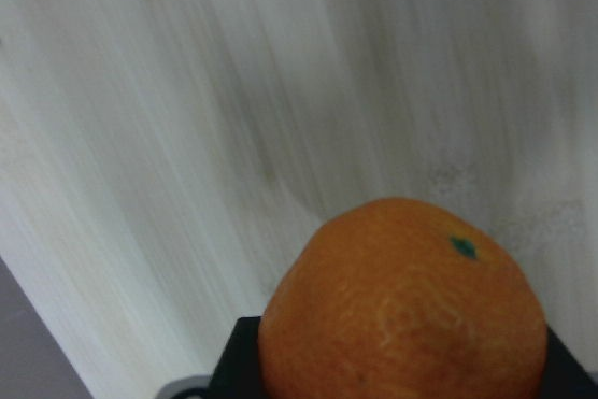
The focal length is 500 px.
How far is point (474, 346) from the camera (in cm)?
12.3
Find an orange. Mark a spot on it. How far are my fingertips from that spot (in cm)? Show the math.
Where the fingertips would meet: pixel (385, 336), depth ≈ 16.0 cm
Orange: pixel (400, 314), depth ≈ 12.5 cm
Ahead = object depth − fingertip depth = 12.5 − 16.0 = -3.5 cm
Right of the fingertips ≈ 0.1 cm
Down from the fingertips ≈ -1.8 cm
Straight-line distance = √(ahead² + right² + down²) = √((-3.5)² + 0.1² + (-1.8)²) = 3.9 cm
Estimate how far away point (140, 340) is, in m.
0.208
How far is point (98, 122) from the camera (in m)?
0.171
